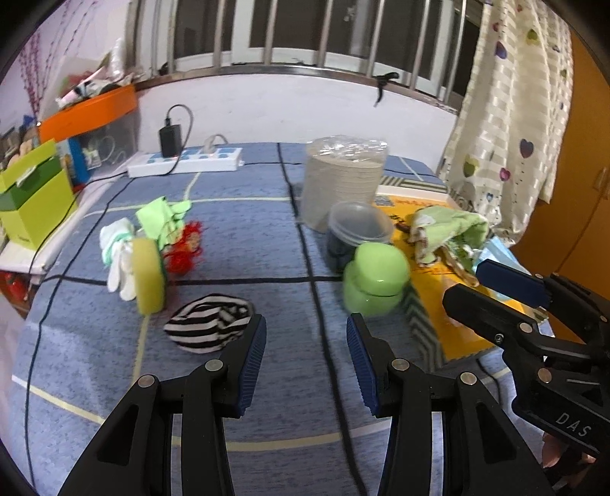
[request] What distance separates the point at (120,242) from the camera?
[reply] about 21.4 cm
[request] At what distance from the camera does the point at (263,298) appear?
[reply] about 22.3 cm
[request] What's the depth of the point at (275,400) in this frame?
[reply] about 15.5 cm
[request] Straight-line distance, the point at (263,298) to the point at (254,343)?
[reply] about 13.0 cm
[request] What is the Euclidean distance between the point at (360,422) and the point at (278,74)?
[reply] about 70.7 cm
